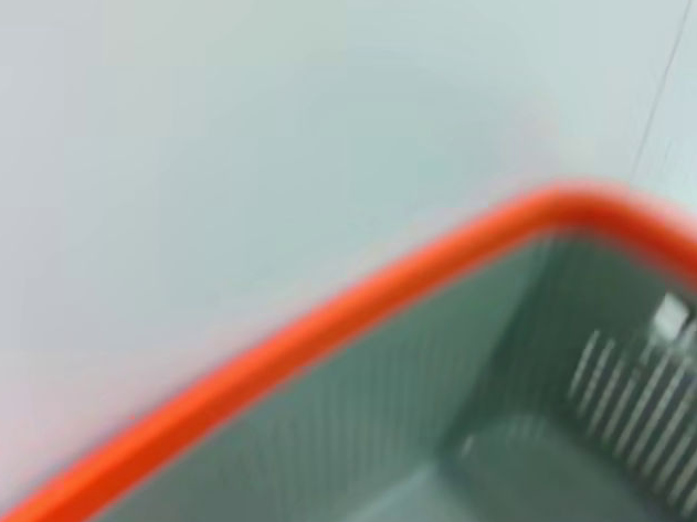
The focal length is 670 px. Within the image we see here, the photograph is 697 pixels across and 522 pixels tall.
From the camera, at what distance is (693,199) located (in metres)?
0.539

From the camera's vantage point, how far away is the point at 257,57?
22.3 cm

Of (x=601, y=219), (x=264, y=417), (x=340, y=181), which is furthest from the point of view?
(x=601, y=219)

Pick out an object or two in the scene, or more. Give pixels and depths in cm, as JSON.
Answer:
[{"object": "orange-rimmed grey container", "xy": [326, 328], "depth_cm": 31.2}]

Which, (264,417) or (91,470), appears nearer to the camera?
(91,470)

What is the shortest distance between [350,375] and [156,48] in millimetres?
202

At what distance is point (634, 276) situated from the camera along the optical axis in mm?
376

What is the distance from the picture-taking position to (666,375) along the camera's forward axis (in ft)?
1.298

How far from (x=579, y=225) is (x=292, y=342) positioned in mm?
178

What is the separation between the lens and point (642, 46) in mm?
360

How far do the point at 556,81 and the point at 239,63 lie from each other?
0.577 feet

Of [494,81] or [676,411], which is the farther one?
[676,411]

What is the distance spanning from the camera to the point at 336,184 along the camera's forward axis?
0.917ft

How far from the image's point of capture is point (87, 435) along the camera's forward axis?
0.278m

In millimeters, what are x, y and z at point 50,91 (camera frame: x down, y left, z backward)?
(-48, 83, -189)

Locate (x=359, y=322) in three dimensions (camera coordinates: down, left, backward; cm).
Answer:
(3.0, -0.5, -32.7)

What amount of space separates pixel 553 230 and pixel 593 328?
7.9 centimetres

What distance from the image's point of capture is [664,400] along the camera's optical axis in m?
0.404
